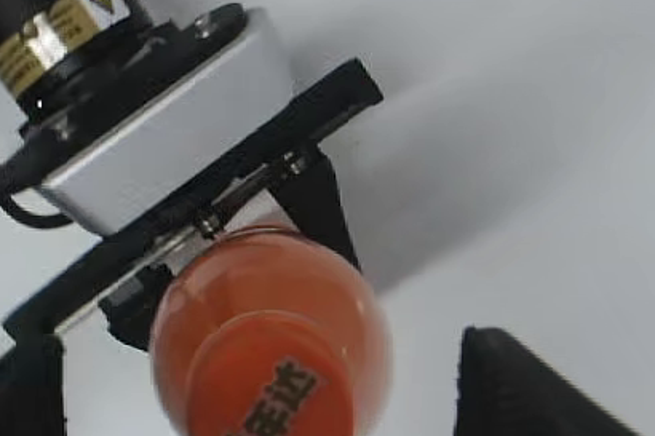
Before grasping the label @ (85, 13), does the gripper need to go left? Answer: yes
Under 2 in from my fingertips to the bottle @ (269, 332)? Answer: yes
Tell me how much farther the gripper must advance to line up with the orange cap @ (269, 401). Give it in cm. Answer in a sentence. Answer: The forward offset of the orange cap @ (269, 401) from the gripper's fingertips along the gripper's pointing direction is 1.3 cm.
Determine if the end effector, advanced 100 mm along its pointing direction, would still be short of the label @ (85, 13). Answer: yes
